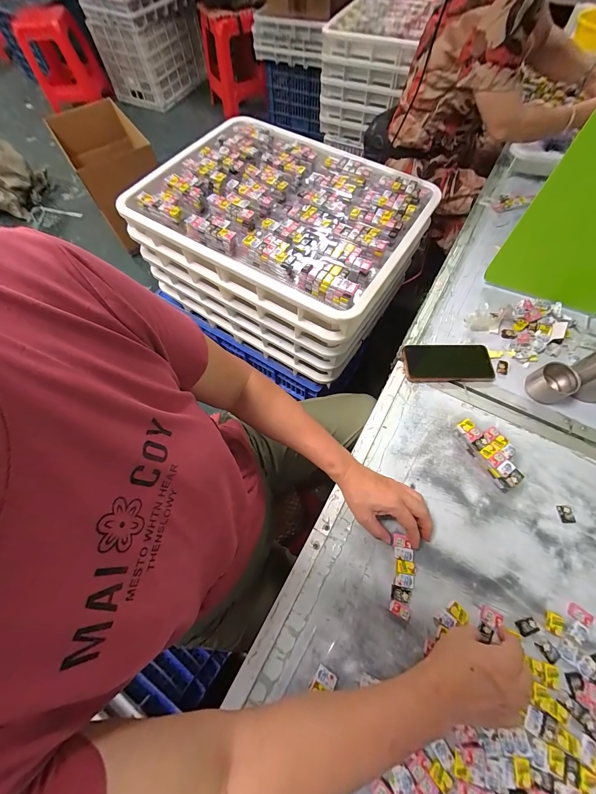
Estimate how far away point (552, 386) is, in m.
0.511
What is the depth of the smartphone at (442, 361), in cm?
57.7
